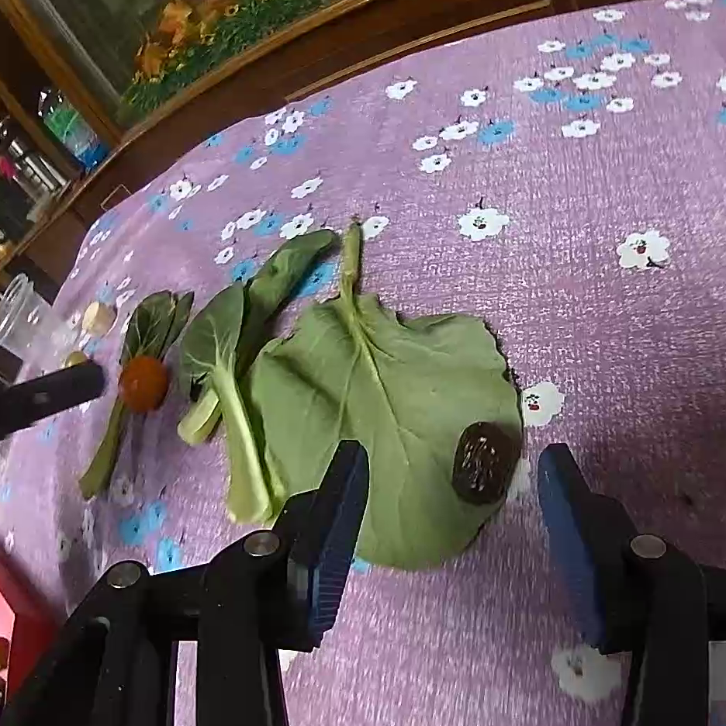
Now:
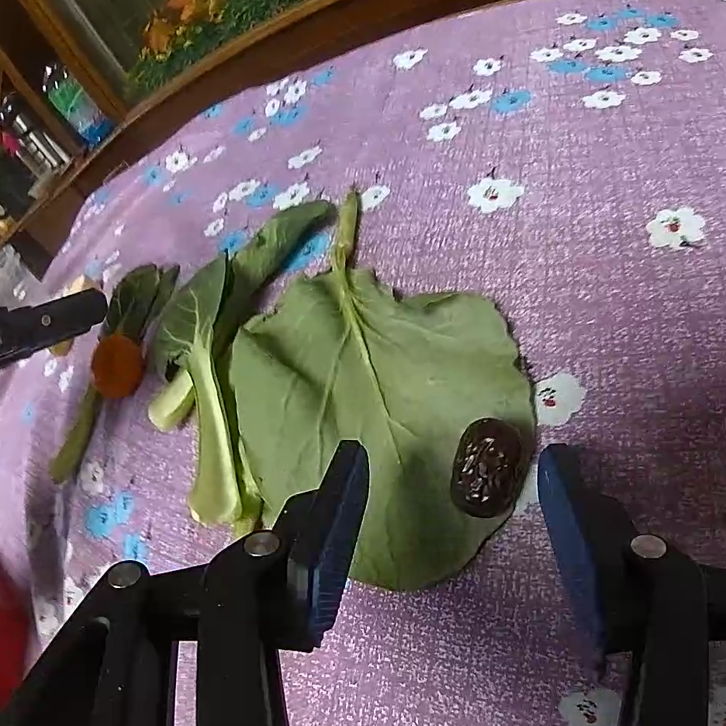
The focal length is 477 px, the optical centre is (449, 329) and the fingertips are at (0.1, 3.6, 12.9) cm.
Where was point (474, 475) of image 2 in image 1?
[471, 468]
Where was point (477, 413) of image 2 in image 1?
[472, 418]
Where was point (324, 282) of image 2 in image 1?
[334, 308]
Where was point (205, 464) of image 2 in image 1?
[235, 472]
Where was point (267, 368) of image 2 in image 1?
[289, 386]
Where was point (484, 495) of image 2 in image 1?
[480, 485]
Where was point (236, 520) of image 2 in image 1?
[267, 519]
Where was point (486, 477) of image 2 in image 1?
[481, 470]
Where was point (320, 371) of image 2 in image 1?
[336, 387]
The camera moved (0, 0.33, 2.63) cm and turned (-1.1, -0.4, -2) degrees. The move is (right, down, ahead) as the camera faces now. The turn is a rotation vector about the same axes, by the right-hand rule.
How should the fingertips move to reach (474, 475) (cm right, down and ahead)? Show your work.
In image 1: (471, 468)
Lens distortion: small
Corrected for the turn = (471, 468) rotated by (1.1, 0.4, 2) degrees = (470, 459)
Parallax in y = 459 - 475 = -16 px
Pixels from centre = 459 - 329 = 130 px
Depth = (focal length * move down - pixels from centre * move ahead) / parallax = (477 * 0.33 - 130 * 2.63) / (-16) = (157.41 - 341.9) / (-16) = -184.49 / (-16) = 11.5 cm
Right of the camera = (x - centre x) * depth / focal length = (474 - 449) * 11.5 / 477 = 0.6 cm
Down from the camera = (y - centre y) * depth / focal length = (475 - 329) * 11.5 / 477 = 3.5 cm
From the fingertips = (right, down, depth) - fingertips = (0.6, 3.5, 11.5) - (0.1, 3.6, 12.9) = (0.5, -0.1, -1.4) cm
Between the fingers? yes
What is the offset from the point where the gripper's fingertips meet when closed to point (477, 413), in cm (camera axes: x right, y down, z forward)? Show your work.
In image 1: (472, 418)
Lens distortion: small
Corrected for the turn = (472, 418) rotated by (1.1, 0.4, 2) degrees = (472, 409)
Parallax in x = 472 - 477 = -5 px, too small to triangulate
Depth ≈ 14.4 cm
Right of the camera = (x - centre x) * depth / focal length = (477 - 449) * 14.4 / 477 = 0.8 cm
Down from the camera = (y - centre y) * depth / focal length = (413 - 329) * 14.4 / 477 = 2.5 cm
From the fingertips = (right, down, depth) - fingertips = (0.8, 2.5, 14.4) - (0.1, 3.6, 12.9) = (0.7, -1.1, 1.5) cm
Between the fingers? no
